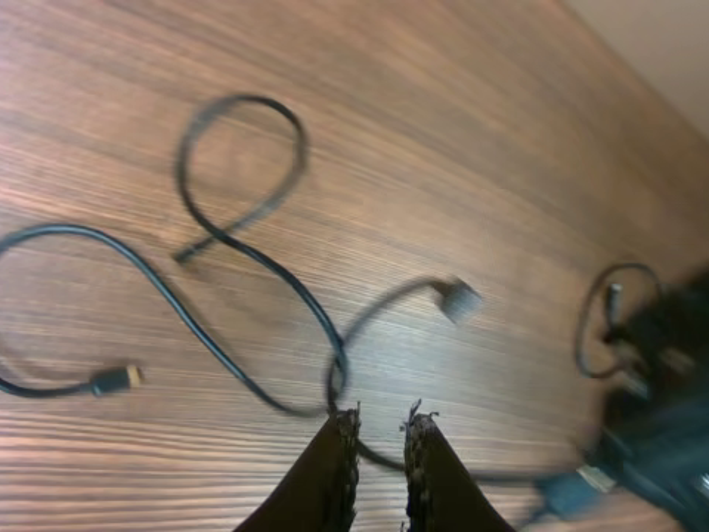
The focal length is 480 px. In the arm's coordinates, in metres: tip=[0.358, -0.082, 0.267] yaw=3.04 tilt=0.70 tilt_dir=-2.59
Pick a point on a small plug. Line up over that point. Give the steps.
Small plug: pixel (115, 379)
Spot straight below the gripper: (161, 296)
Offset right in the image ≈ -0.030 m
Offset up in the image ≈ -0.054 m
Image right, in the arm's axes = (cos(yaw), sin(yaw)) = (cos(3.04), sin(3.04)) = (-0.995, 0.101)
Image up, in the arm's axes = (-sin(yaw), cos(yaw)) = (-0.101, -0.995)
Move = offset right × image right + offset up × image up = -0.030 × (-0.995, 0.101) + (-0.054) × (-0.101, -0.995) = (0.035, 0.051) m
New position = tip + move = (0.358, -0.082) + (0.035, 0.051) = (0.393, -0.031) m
Distance to move = √(0.035² + 0.051²) = 0.062 m
Already lined up (within 0.02 m)? 0.062 ≥ 0.02, so no
